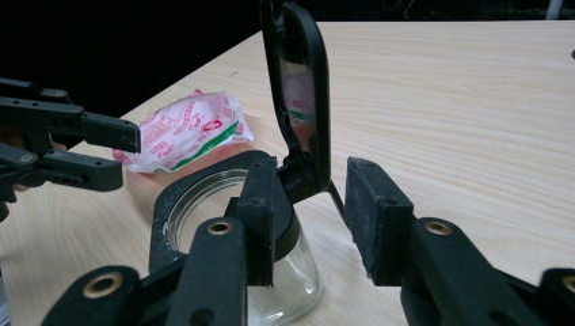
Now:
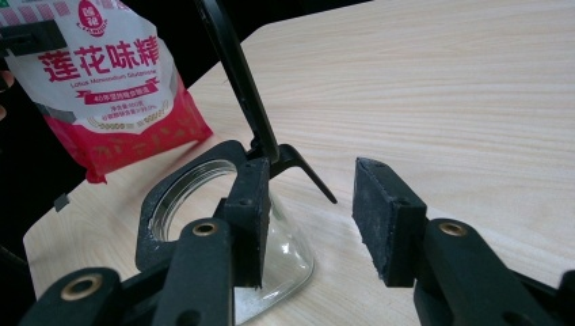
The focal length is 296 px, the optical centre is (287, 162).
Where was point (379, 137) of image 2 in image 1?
[394, 166]
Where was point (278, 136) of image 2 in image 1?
hidden
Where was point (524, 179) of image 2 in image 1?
[538, 236]
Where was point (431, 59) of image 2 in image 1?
[451, 95]
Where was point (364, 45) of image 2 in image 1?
[382, 66]
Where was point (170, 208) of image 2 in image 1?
[184, 210]
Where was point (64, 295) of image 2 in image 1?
on the gripper
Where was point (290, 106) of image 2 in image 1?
hidden
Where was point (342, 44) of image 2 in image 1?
[360, 60]
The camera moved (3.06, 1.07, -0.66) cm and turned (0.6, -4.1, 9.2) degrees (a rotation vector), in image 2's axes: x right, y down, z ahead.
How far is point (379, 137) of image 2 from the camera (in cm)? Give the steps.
Match in image 1: (394, 166)
Lens distortion: small
Without the rotation = (394, 166) rotated by (-0.6, 4.1, -9.2) degrees = (418, 150)
Parallax in x = 418 - 379 = 39 px
Pixels from centre = 418 - 287 = 131 px
Depth = (focal length * move right - pixels from centre * move ahead) / parallax = (296 * 3.06 - 131 * (-0.66)) / 39 = (905.76 - (-86.46)) / 39 = 992.22 / 39 = 25.4 cm
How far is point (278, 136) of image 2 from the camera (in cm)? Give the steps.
Match in image 1: hidden, so can't triangulate
Depth: about 32.2 cm
